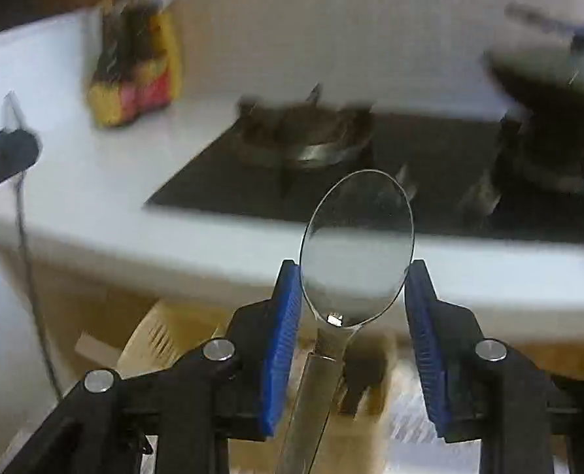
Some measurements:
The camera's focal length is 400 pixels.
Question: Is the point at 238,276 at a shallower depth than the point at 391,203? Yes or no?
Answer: No.

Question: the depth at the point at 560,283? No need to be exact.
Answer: 317 mm.

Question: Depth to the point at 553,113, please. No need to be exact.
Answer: 414 mm.

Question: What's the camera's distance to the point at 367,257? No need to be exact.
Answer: 131 mm.

